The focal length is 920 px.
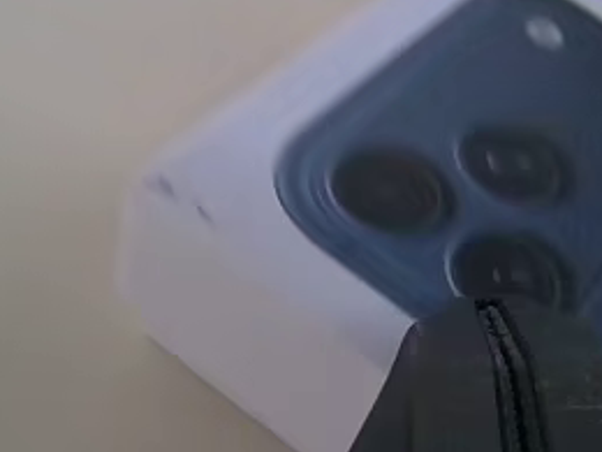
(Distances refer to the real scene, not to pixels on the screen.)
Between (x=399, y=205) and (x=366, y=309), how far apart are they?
1.6cm

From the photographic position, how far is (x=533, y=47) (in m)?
0.140

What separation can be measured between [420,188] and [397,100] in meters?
0.015

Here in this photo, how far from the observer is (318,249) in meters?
0.111

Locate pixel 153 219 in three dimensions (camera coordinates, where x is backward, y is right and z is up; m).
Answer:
(-0.120, -0.019, 0.001)

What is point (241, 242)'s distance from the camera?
111 mm

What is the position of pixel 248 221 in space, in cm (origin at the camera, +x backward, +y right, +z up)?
(-11.2, -0.6, 0.1)

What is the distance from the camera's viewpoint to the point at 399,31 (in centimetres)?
13.5

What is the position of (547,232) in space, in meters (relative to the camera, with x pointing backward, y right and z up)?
(-0.120, 0.033, -0.001)

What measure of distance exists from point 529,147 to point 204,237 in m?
0.048

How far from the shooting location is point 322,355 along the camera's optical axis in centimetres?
11.2

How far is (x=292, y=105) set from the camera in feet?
0.401

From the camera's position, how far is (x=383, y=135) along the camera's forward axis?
12.2 centimetres

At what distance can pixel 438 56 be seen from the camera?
13.3 cm

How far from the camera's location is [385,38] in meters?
0.133
